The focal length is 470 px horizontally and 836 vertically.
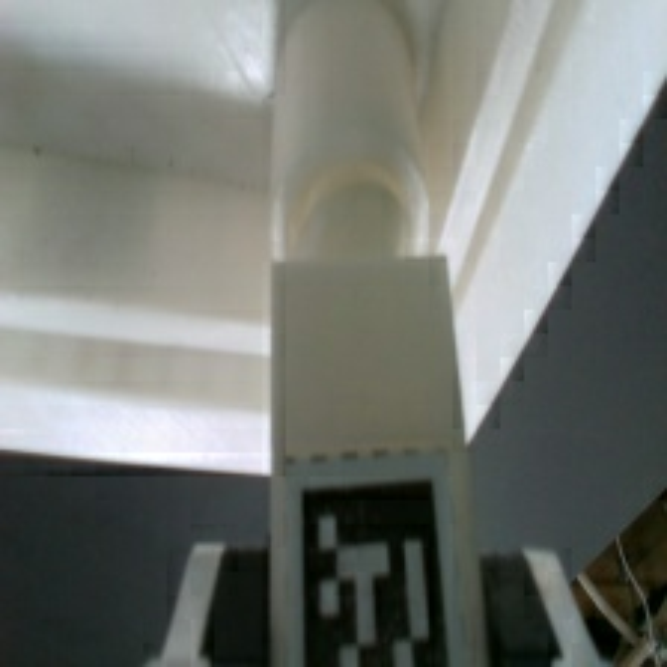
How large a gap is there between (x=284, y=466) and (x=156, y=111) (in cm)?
7.1

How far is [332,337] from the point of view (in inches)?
2.88

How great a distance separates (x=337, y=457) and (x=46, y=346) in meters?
0.080

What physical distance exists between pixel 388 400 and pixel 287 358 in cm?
1.6

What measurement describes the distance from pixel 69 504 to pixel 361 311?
0.181 m

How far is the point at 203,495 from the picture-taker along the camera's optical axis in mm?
206

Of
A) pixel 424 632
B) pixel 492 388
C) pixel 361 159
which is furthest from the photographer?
pixel 492 388

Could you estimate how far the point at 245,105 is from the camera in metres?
0.115

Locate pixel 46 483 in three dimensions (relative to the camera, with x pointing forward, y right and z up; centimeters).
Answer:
(19.3, -12.0, -3.6)

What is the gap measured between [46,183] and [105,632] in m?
0.214

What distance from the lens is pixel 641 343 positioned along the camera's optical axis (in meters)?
0.175

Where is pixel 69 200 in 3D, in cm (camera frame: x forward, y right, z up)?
(11.6, -6.6, 1.8)

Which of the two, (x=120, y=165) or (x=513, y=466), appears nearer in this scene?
(x=120, y=165)

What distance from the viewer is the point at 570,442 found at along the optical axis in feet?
0.673

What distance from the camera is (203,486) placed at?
0.665ft

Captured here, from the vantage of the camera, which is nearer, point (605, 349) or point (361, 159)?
point (361, 159)

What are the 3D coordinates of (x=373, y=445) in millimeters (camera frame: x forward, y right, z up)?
(71, 5, -10)

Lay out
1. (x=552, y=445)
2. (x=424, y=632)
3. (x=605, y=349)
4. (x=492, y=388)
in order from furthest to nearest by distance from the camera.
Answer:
(x=552, y=445), (x=605, y=349), (x=492, y=388), (x=424, y=632)

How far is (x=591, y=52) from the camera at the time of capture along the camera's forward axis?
0.083m

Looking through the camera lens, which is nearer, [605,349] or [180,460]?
[180,460]

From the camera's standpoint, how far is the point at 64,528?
0.213m

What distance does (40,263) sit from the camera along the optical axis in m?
0.108

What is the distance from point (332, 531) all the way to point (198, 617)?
23 mm
